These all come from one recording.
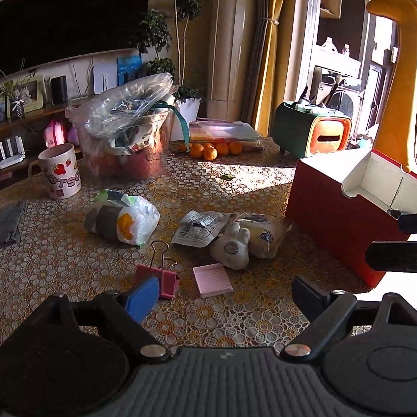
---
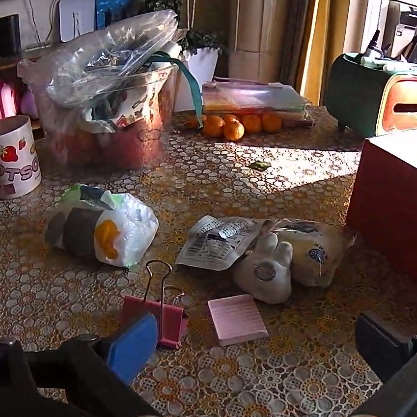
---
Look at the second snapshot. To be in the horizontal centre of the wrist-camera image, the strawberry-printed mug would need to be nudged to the right.
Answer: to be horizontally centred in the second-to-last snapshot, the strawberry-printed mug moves right.
